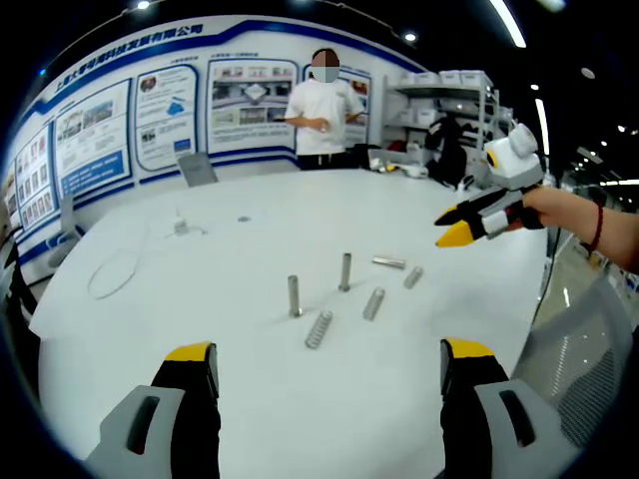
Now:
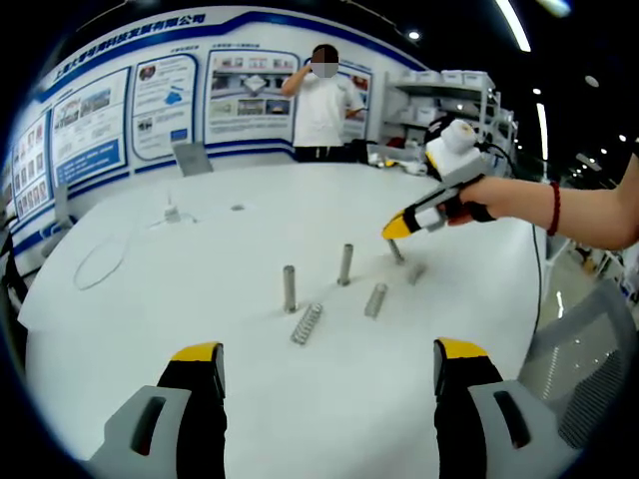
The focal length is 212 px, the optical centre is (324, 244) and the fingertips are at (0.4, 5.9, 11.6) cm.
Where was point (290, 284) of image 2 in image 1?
[294, 292]
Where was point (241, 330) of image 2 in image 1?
[247, 335]
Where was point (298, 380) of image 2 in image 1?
[303, 380]
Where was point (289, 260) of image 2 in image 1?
[292, 270]
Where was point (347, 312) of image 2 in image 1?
[348, 316]
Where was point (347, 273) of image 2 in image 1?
[347, 280]
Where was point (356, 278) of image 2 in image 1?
[356, 284]
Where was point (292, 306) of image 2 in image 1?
[296, 312]
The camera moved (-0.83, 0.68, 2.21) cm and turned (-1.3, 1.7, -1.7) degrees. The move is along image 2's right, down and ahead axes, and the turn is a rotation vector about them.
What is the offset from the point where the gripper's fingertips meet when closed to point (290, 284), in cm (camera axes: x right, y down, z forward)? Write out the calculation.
In image 1: (294, 292)
Lens distortion: small
Without the rotation = (294, 292) rotated by (1.3, -1.7, 1.7) degrees = (286, 286)
Shift in x = 286 − 290 = -4 px, too small to triangulate
Depth by eye ≈ 21.2 cm
Right of the camera ≈ -3.6 cm
Down from the camera ≈ 4.1 cm
Offset = (right, down, depth) − fingertips = (-3.6, 4.1, 21.2) − (0.4, 5.9, 11.6) = (-4.0, -1.8, 9.6) cm
Is that point where the fingertips would close? no
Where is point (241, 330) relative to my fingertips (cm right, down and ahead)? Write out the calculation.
In image 1: (247, 335)
Lens distortion: too large to triangulate
Depth by eye ≈ 19.9 cm
Right of the camera ≈ -8.9 cm
Down from the camera ≈ 9.2 cm
Offset = (right, down, depth) − fingertips = (-8.9, 9.2, 19.9) − (0.4, 5.9, 11.6) = (-9.3, 3.3, 8.3) cm
Is that point where the fingertips would close? no
